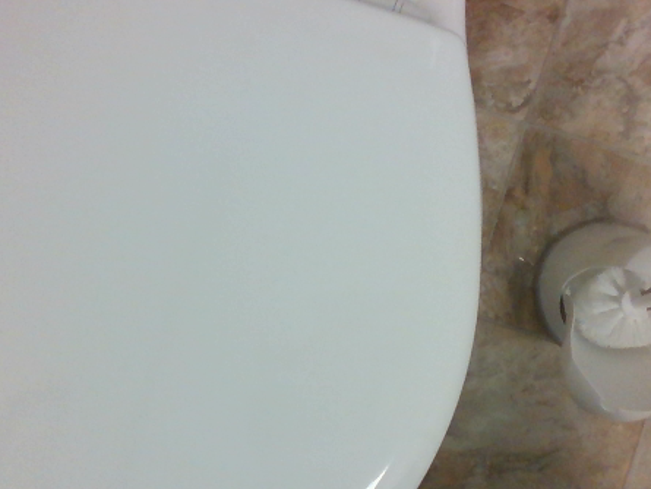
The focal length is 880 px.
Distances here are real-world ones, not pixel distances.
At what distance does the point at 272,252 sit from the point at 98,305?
3.89 inches

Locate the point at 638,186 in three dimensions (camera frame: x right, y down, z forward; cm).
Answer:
(34.1, -6.3, 98.4)

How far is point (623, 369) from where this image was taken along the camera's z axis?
2.793ft

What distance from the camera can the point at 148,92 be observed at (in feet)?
1.612

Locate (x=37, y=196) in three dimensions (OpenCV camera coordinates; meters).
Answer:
(-0.158, -0.026, 0.485)

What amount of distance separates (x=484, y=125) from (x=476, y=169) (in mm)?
497

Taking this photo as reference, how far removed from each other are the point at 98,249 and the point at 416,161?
0.181m

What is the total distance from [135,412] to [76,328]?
0.055 meters

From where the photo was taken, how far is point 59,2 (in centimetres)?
49.7

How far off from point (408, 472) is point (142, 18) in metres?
0.290

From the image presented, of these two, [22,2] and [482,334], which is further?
[482,334]

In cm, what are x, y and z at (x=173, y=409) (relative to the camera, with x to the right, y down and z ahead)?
(-8.2, 8.9, 47.4)

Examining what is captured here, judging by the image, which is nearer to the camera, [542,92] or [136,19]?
[136,19]

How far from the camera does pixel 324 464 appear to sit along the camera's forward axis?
473 millimetres

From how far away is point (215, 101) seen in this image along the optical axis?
1.612ft

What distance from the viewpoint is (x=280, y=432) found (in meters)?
0.473

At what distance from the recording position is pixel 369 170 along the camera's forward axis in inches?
19.24

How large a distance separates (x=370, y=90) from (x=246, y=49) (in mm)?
73

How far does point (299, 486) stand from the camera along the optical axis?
47.1 cm

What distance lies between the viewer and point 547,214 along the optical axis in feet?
3.228

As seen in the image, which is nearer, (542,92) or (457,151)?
(457,151)
